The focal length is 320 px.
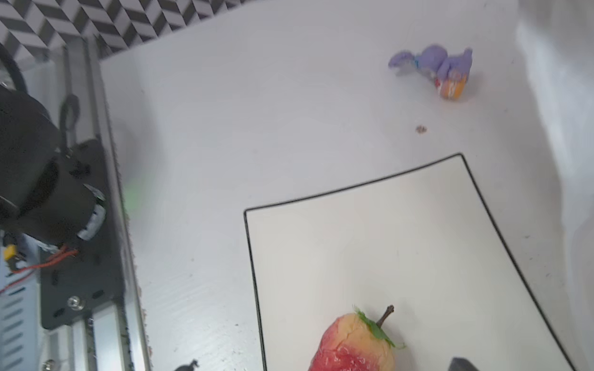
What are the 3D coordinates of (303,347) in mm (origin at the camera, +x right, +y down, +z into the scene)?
(6, 122, 251)

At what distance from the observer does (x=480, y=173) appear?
0.309m

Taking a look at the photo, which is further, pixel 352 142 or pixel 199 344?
pixel 352 142

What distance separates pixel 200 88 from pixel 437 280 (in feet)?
1.117

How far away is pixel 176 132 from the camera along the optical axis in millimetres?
380

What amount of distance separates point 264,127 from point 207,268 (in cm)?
16.3

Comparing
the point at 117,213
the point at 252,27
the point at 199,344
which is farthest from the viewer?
the point at 252,27

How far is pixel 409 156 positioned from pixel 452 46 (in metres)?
0.171

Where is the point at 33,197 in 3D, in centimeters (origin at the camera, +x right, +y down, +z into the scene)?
(-20.7, 0.9, 25.0)

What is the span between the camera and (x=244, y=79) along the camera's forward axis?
41.5cm

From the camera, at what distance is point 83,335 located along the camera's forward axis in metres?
0.273

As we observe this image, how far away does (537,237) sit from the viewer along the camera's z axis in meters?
0.272

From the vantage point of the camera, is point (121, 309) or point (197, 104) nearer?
point (121, 309)

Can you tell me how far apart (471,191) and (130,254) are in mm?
330

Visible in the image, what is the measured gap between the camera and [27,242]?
0.313 meters

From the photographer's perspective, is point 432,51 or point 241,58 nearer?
point 432,51

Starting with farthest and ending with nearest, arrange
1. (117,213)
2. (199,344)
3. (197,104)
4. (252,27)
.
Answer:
(252,27) > (197,104) > (117,213) > (199,344)

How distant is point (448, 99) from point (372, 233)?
178 millimetres

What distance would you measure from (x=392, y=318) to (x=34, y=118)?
296 mm

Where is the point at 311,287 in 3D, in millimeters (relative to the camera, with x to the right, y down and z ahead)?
(13, 83, 274)

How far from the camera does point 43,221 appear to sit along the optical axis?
0.265 meters

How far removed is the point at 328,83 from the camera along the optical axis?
39.4cm

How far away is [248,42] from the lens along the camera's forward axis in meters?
0.451
